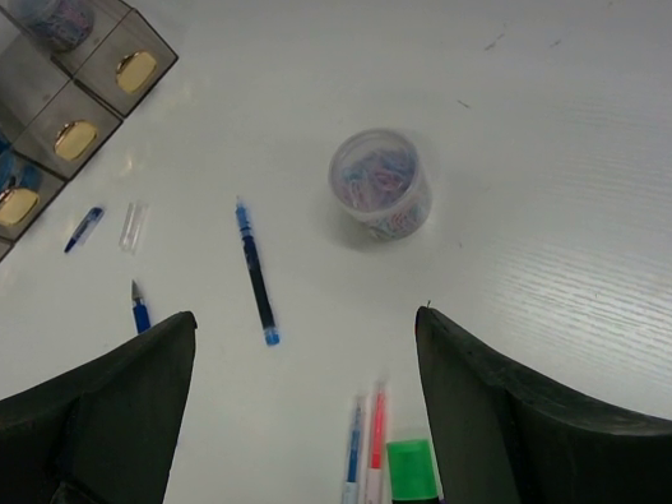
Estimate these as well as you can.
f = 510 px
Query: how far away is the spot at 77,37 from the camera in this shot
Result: roughly 0.51m
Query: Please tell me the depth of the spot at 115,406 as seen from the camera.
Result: roughly 0.09m
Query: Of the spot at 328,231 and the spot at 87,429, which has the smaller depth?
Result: the spot at 87,429
